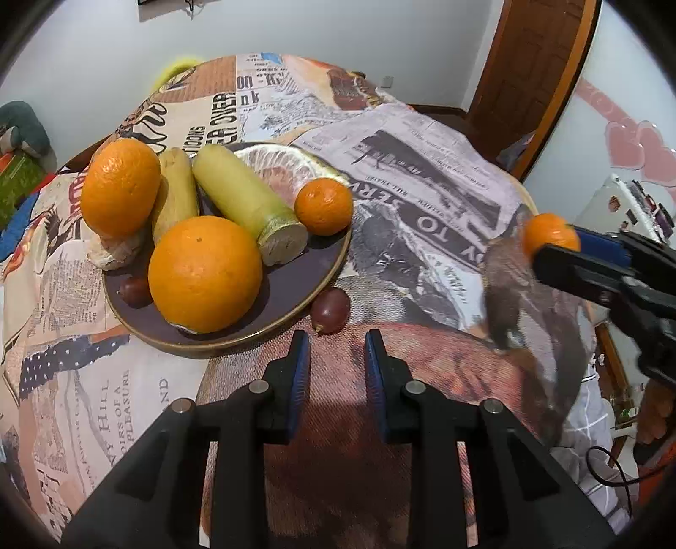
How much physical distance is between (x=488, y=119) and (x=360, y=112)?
202.3 centimetres

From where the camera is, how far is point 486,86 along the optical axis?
143.9cm

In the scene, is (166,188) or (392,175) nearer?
(166,188)

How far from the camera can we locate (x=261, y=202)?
14.6 cm

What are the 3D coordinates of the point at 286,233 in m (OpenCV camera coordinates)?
(-0.030, -0.022, 0.145)

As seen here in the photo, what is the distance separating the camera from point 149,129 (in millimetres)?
275

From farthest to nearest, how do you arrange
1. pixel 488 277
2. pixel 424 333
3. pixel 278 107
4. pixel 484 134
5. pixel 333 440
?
pixel 484 134, pixel 278 107, pixel 488 277, pixel 424 333, pixel 333 440

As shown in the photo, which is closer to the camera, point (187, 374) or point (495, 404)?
point (495, 404)

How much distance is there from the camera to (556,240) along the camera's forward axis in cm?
8.6

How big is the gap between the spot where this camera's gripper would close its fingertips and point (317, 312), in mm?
18

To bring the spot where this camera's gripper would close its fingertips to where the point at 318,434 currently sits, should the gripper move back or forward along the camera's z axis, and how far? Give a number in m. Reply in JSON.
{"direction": "back", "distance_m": 0.024}

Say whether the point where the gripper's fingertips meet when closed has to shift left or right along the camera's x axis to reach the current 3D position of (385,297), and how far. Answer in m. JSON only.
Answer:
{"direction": "right", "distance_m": 0.028}

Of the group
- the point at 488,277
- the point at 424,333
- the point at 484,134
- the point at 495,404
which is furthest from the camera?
the point at 484,134

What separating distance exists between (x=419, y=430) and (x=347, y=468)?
0.208 feet

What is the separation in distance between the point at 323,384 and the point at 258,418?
0.193 feet

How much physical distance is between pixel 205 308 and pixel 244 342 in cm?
3.6

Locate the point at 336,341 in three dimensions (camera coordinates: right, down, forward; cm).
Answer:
(-0.2, 3.7, 13.5)

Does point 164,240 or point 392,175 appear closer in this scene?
point 164,240

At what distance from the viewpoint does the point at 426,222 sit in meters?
0.192

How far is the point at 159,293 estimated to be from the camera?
0.330 ft

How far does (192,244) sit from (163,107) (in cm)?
41.2

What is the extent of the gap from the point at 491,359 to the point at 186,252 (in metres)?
0.175

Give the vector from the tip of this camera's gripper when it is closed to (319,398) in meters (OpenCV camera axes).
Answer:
(-0.009, 0.028, -0.012)

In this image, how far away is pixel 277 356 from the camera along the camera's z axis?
5.04 inches

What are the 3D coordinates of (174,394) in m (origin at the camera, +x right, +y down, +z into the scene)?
(-0.088, 0.066, 0.108)

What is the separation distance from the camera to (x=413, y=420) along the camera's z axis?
0.215ft

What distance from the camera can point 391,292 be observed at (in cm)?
15.6
